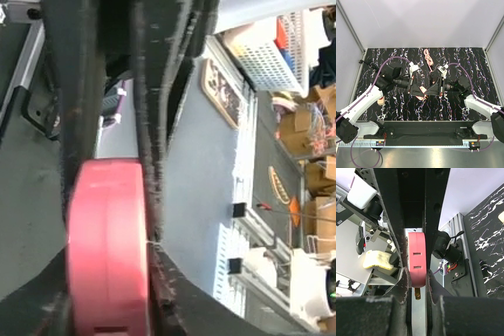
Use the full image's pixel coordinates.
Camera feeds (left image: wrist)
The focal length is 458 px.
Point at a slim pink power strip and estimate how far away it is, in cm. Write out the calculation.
Position in the image: (110, 293)
Edge pixels: (71, 297), (147, 292)
Size in the image = sqrt((147 - 71)**2 + (297 - 292)**2) = 76 px
Physical size ~ 1.6 cm
Distance from the camera = focal length * physical size / size in the image = 458 * 1.6 / 76 = 9.6 cm
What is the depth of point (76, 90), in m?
0.12
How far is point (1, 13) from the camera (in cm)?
47.9
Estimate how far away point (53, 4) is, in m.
0.12
